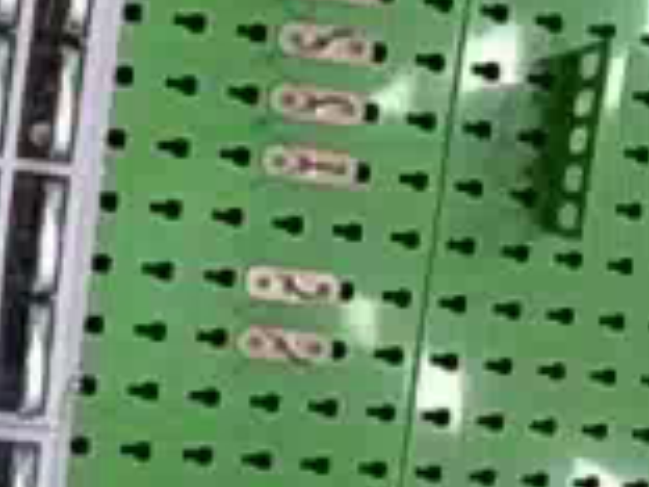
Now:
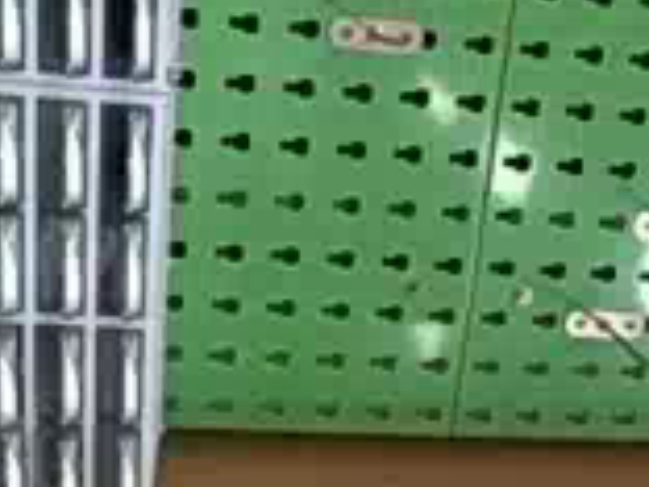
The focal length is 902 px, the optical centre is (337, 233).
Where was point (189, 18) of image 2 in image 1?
[93, 326]
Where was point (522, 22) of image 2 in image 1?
[431, 334]
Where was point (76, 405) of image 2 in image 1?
out of view
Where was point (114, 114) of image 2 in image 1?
out of view
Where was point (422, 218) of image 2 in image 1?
out of view
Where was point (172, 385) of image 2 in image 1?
out of view
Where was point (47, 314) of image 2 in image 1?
out of view
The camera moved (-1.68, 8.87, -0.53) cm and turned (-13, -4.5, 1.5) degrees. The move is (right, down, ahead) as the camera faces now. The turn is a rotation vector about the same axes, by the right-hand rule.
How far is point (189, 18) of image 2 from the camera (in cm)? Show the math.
Same point in image 1: (93, 326)
Lens distortion: small
Without the rotation = (93, 326) rotated by (13, 4.5, -1.5) degrees = (167, 126)
Disparity in y = 126 - 18 = 108 px
Pixels from centre = 126 - 233 = -107 px
Depth = (focal length * move down - pixels from centre * move ahead) / disparity = (902 * 8.87 - (-107) * (-0.53)) / 108 = (8000.74 - 56.71) / 108 = 7944.03 / 108 = 73.6 cm
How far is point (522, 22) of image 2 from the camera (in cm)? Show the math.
Same point in image 1: (431, 334)
Lens distortion: small
Without the rotation = (431, 334) rotated by (13, 4.5, -1.5) degrees = (504, 125)
Disparity in y = 125 - 22 = 103 px
Pixels from centre = 125 - 233 = -108 px
Depth = (focal length * move down - pixels from centre * move ahead) / disparity = (902 * 8.87 - (-108) * (-0.53)) / 103 = (8000.74 - 57.24) / 103 = 7943.5 / 103 = 77.1 cm
